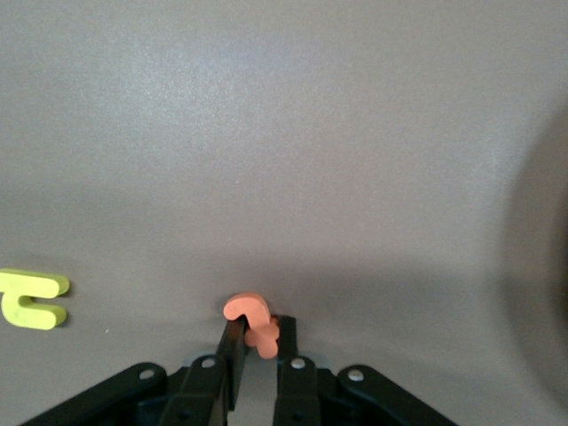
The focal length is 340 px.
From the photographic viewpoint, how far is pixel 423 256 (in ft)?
0.512

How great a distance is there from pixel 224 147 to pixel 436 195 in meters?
0.098

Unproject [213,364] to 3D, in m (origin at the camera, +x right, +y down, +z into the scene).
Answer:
(-0.025, 0.051, 0.117)

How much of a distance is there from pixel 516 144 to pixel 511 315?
0.078 m

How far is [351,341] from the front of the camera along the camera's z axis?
6.25 inches

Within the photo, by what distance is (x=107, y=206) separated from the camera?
15.7 cm

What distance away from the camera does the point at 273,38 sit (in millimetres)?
152

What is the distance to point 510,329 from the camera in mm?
157

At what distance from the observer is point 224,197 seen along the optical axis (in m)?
0.156

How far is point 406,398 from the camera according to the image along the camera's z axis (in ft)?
0.328

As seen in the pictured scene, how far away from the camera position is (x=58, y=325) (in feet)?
0.526

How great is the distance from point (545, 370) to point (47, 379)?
23.3 cm

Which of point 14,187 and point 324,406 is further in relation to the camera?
point 14,187

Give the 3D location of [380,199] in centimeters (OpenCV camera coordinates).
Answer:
(4.2, -0.7, 15.5)

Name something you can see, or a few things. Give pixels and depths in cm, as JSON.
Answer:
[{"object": "small orange hooked letter", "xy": [248, 311], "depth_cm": 15.1}]

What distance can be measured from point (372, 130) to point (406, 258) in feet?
0.198

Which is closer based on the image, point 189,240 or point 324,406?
point 324,406
